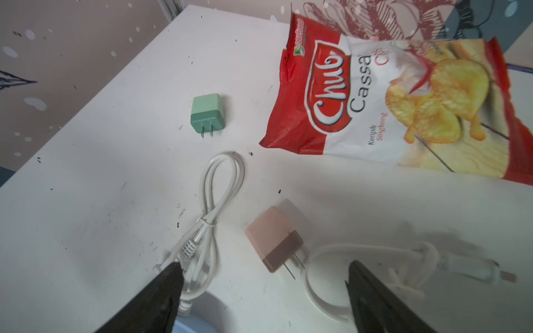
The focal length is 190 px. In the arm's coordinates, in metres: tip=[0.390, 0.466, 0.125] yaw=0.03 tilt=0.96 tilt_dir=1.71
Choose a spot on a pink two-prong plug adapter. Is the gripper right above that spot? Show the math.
Pink two-prong plug adapter: pixel (271, 236)
Spot straight below the gripper: (278, 269)
Gap right in the picture ≈ -0.005 m
Gap up in the picture ≈ 0.026 m
Picture right, in the arm's axes = (cos(yaw), sin(yaw)) = (cos(0.03), sin(0.03)) = (1.000, 0.030)
Picture up, in the arm's axes = (-sin(yaw), cos(yaw)) = (-0.030, 1.000)
Move = gap right × picture right + gap up × picture up = -0.005 × (1.000, 0.030) + 0.026 × (-0.030, 1.000) = (-0.006, 0.026) m
Target = tip + move = (0.390, 0.466) + (-0.006, 0.026) = (0.384, 0.492) m
Length of the move = √((-0.006)² + 0.026²) = 0.027 m
Lined up (within 0.02 m)? 0.027 ≥ 0.02, so no
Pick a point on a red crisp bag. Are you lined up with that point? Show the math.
Red crisp bag: pixel (375, 100)
Spot straight below the gripper: (278, 269)
Gap right in the picture ≈ 0.117 m
Gap up in the picture ≈ 0.156 m
Picture right, in the arm's axes = (cos(yaw), sin(yaw)) = (cos(0.03), sin(0.03)) = (1.000, 0.030)
Picture up, in the arm's axes = (-sin(yaw), cos(yaw)) = (-0.030, 1.000)
Move = gap right × picture right + gap up × picture up = 0.117 × (1.000, 0.030) + 0.156 × (-0.030, 1.000) = (0.112, 0.160) m
Target = tip + move = (0.390, 0.466) + (0.112, 0.160) = (0.502, 0.626) m
Length of the move = √(0.112² + 0.160²) = 0.195 m
Lined up (within 0.02 m)? 0.195 ≥ 0.02, so no
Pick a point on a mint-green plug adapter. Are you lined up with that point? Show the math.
Mint-green plug adapter: pixel (207, 115)
Spot straight below the gripper: (278, 269)
Gap right in the picture ≈ -0.088 m
Gap up in the picture ≈ 0.173 m
Picture right, in the arm's axes = (cos(yaw), sin(yaw)) = (cos(0.03), sin(0.03)) = (1.000, 0.030)
Picture up, in the arm's axes = (-sin(yaw), cos(yaw)) = (-0.030, 1.000)
Move = gap right × picture right + gap up × picture up = -0.088 × (1.000, 0.030) + 0.173 × (-0.030, 1.000) = (-0.093, 0.170) m
Target = tip + move = (0.390, 0.466) + (-0.093, 0.170) = (0.297, 0.636) m
Length of the move = √((-0.093)² + 0.170²) = 0.194 m
Lined up (within 0.02 m)? 0.194 ≥ 0.02, so no
